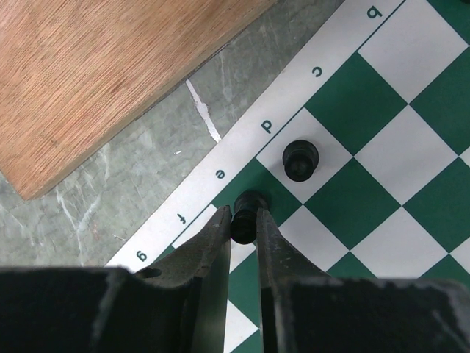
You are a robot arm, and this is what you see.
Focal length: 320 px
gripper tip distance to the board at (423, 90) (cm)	10.6
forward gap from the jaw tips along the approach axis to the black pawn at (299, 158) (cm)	1.0
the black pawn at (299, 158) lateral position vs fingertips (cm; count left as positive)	-2.3
